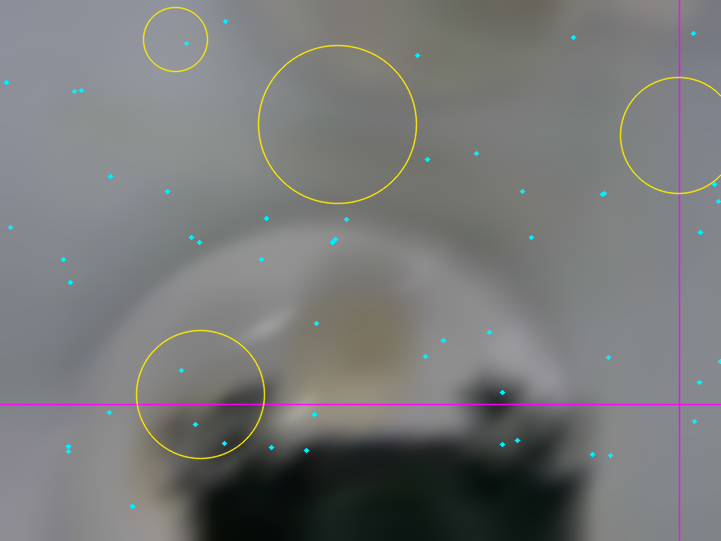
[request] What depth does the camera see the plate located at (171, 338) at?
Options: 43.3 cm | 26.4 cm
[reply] 26.4 cm
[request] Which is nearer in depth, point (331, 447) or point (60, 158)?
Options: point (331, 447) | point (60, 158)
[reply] point (331, 447)
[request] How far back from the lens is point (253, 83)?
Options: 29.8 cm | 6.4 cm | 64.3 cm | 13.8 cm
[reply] 29.8 cm
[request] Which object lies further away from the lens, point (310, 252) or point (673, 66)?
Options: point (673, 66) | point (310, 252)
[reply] point (673, 66)
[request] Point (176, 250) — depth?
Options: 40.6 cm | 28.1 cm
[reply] 28.1 cm
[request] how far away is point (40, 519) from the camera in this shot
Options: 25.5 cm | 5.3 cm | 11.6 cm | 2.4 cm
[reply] 25.5 cm
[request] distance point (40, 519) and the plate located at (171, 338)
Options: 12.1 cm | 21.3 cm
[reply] 12.1 cm
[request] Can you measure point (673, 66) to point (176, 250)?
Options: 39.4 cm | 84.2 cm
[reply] 39.4 cm
